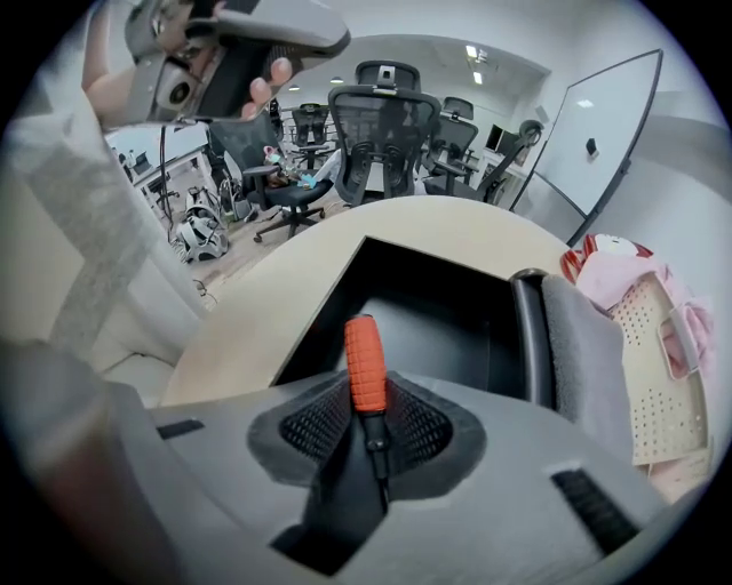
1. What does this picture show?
A fisheye view from a grey gripper holding an orange-red-handled tool above a table with a black tray, a grey cloth and a cream basket, with office chairs and a whiteboard behind.
2. depth from camera for the screwdriver at column 366, row 366
Measure in cm. A rough figure will do.
10
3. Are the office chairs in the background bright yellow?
No, they're dark.
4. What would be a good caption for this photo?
A gripper holds a tool with an orange-red handle over a black tray in an office.
